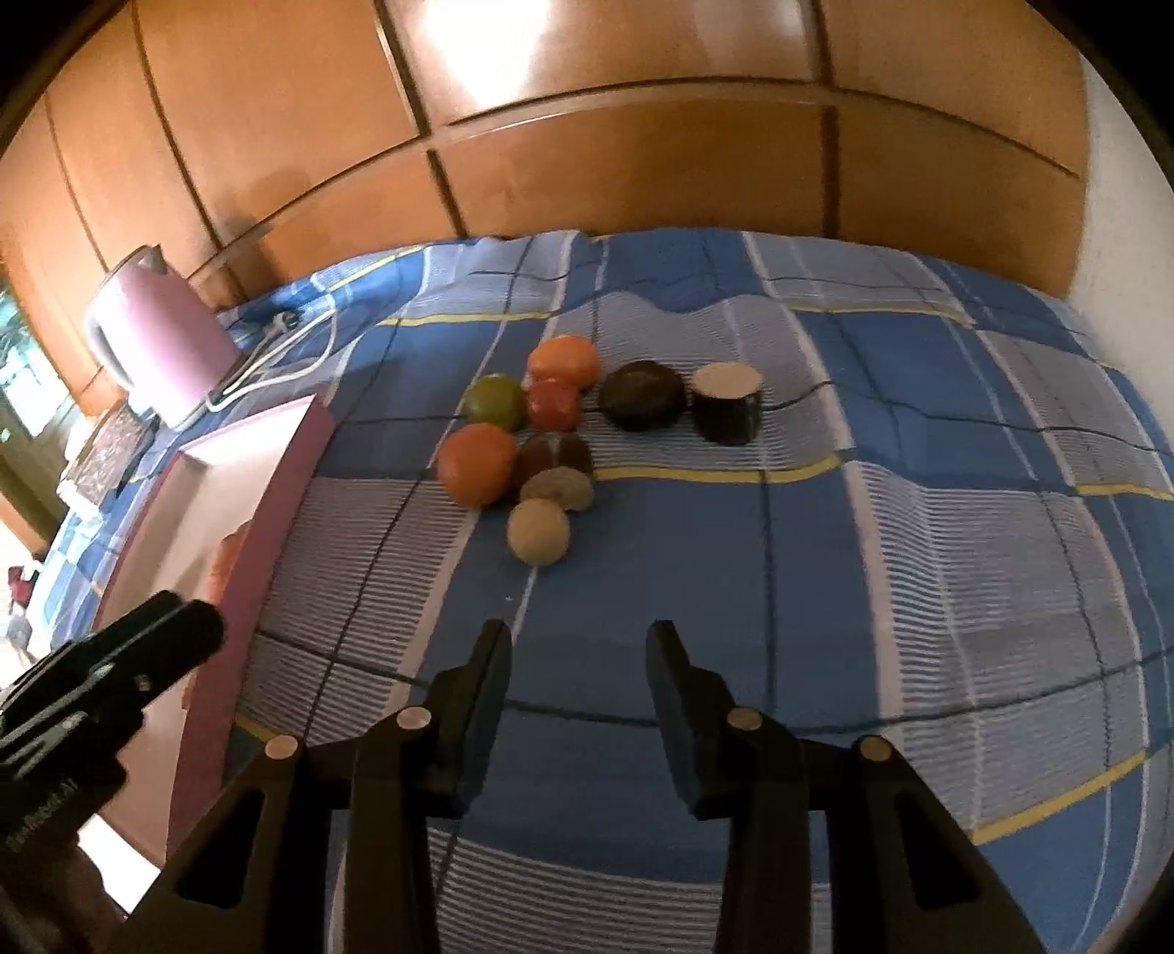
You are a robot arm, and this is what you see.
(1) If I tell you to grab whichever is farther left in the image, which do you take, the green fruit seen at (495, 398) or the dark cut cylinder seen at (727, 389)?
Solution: The green fruit.
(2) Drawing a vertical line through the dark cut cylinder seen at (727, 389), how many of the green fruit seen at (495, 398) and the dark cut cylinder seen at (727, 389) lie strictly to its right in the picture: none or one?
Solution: None.
